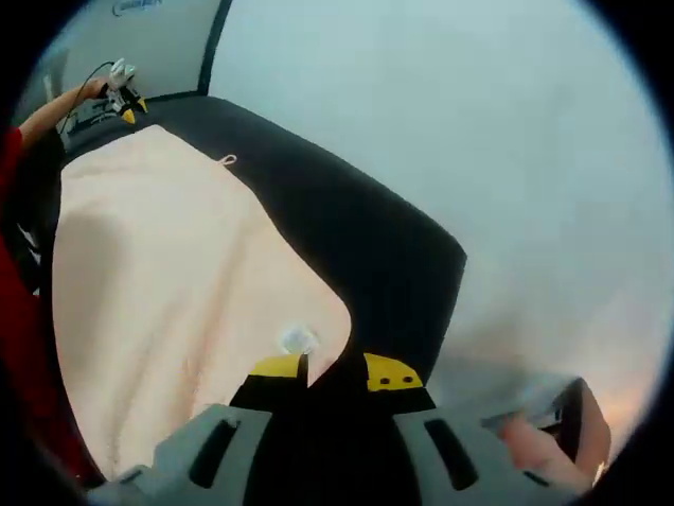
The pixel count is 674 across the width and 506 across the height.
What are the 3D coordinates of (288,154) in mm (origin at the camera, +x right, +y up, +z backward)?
(-107, 218, -453)

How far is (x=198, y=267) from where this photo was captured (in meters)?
0.20

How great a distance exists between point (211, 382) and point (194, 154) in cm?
40.4

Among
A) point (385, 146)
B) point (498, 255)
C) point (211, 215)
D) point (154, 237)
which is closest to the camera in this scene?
point (154, 237)

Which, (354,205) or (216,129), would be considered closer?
(354,205)

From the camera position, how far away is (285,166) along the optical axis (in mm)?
409

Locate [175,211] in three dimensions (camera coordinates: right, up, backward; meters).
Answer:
(-0.215, 0.055, -0.237)

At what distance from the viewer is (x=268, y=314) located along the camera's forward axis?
0.20m

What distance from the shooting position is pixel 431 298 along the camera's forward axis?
0.29 m

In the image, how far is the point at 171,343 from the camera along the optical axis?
0.461ft

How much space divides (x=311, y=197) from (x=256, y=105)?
0.55m

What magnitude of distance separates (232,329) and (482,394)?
2.722ft

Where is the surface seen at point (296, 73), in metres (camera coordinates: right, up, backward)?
(-0.117, 0.511, -0.478)

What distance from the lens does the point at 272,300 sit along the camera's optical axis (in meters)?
0.21

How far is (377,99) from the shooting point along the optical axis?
0.41 m

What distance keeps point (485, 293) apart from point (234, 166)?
0.60 metres

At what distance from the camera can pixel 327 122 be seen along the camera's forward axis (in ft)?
1.66

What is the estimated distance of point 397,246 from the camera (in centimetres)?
34.4

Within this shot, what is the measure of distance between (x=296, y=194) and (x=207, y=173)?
0.16 m

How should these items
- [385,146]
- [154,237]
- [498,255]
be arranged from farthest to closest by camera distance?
[385,146]
[498,255]
[154,237]

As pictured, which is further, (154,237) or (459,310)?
(459,310)

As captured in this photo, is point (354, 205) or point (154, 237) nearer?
point (154, 237)

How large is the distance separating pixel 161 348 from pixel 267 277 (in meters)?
0.13
